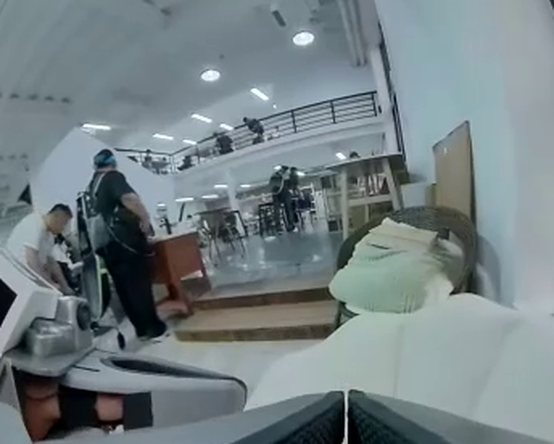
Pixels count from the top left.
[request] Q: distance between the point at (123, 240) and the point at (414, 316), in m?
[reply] Around 1.896m
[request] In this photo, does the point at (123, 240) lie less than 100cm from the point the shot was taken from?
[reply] No
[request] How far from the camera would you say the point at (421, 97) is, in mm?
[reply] Around 1417mm
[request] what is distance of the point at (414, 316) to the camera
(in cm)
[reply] Around 46.5cm
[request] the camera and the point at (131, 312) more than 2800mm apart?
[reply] No
